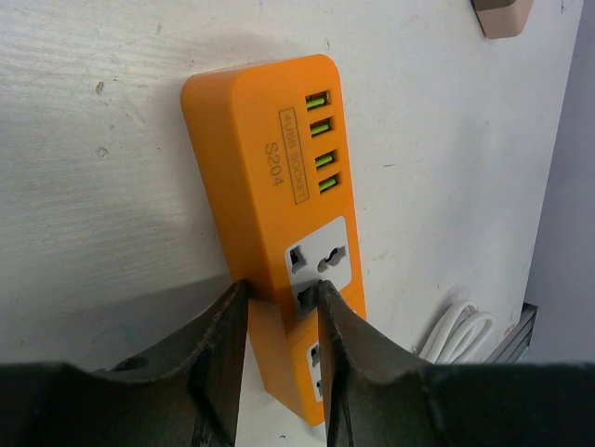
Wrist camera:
The distance separating the socket strip at 279,186 from the fingertips is 4.7 centimeters.
